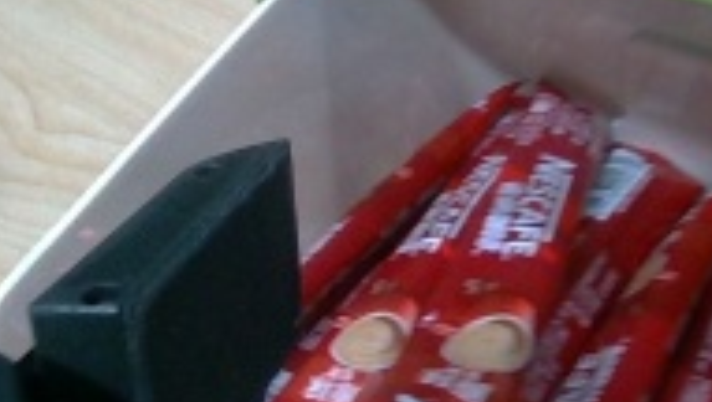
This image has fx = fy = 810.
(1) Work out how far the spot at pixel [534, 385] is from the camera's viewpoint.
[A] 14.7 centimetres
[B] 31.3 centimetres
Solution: A
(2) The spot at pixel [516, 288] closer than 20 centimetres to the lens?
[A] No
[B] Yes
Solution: B
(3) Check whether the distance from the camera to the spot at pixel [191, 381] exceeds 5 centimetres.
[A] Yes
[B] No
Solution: A
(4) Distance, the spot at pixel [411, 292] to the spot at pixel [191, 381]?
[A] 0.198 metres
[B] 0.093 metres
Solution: B
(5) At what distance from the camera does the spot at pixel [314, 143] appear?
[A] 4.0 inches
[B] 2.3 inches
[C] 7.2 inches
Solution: C
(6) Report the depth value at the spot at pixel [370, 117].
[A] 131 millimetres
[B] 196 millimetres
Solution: B
